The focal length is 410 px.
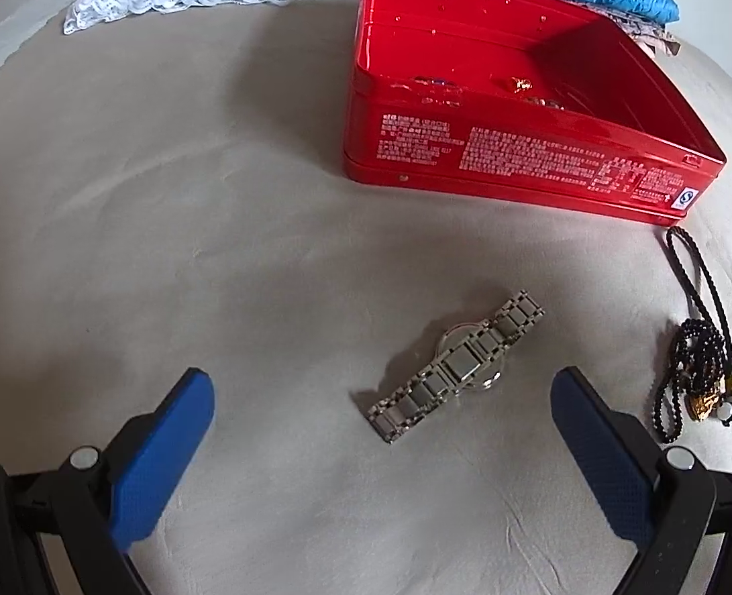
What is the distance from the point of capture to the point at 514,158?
0.20 metres

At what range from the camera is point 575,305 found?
0.636 ft

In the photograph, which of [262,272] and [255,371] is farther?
[262,272]

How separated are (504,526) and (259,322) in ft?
0.44

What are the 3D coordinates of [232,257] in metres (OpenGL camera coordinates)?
(-0.064, 0.018, -0.188)

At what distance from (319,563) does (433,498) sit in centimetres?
5.1

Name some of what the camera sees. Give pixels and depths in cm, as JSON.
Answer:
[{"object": "metal watch", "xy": [458, 363], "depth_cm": 16.6}]

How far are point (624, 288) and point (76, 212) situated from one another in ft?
1.04

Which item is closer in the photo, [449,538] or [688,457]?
[688,457]

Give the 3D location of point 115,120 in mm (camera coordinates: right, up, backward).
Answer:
(-179, 120, -232)

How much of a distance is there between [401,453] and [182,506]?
0.09 m

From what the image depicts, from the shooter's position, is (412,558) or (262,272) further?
(262,272)

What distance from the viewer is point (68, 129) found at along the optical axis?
0.740 ft

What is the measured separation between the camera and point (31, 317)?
0.16 metres

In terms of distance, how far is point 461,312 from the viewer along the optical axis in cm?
18.6

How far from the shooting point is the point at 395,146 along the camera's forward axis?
19.7cm

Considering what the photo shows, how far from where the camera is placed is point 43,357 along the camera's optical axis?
0.493 feet

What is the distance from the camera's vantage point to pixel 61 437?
135 millimetres
